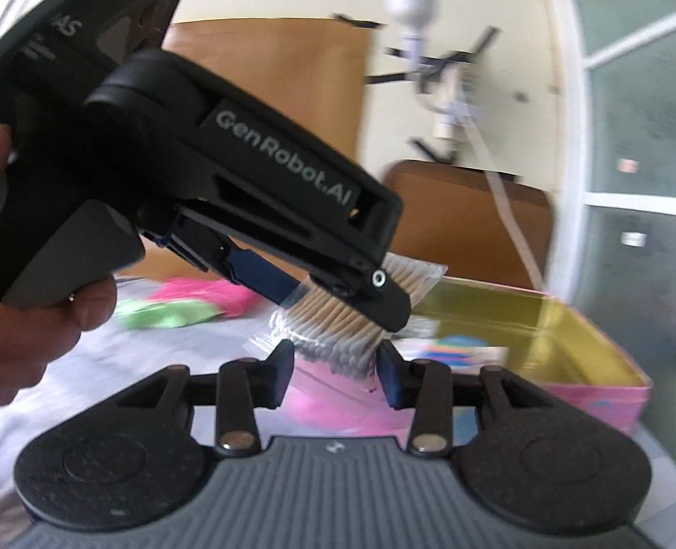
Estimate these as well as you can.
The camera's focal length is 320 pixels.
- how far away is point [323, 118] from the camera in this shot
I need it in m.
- 0.549 metres
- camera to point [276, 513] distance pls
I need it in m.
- 0.040 metres
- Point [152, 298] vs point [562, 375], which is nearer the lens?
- point [562, 375]
